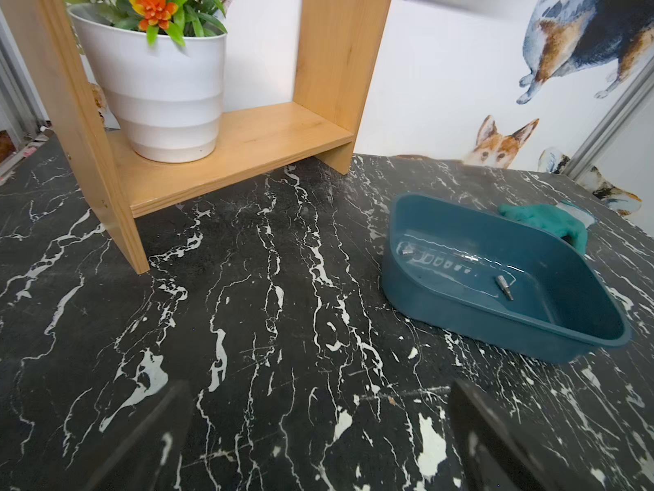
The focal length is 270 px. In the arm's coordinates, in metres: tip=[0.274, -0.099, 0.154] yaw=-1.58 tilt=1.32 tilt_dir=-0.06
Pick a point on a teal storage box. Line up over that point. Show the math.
Teal storage box: pixel (454, 246)
Going straight down, the gripper lands at: (283, 483)
Offset right in the picture ≈ 0.219 m
Offset up in the picture ≈ 0.253 m
Picture right, in the arm's axes = (cos(yaw), sin(yaw)) = (cos(-1.58), sin(-1.58)) = (-0.009, -1.000)
Picture up, in the arm's axes = (-sin(yaw), cos(yaw)) = (1.000, -0.009)
Move = offset right × picture right + offset up × picture up = 0.219 × (-0.009, -1.000) + 0.253 × (1.000, -0.009) = (0.251, -0.221) m
Target = tip + move = (0.274, -0.099) + (0.251, -0.221) = (0.525, -0.320) m
Length of the move = √(0.251² + (-0.221)²) = 0.334 m
Lined up before the move (within 0.02 m)? 0.334 ≥ 0.02, so no
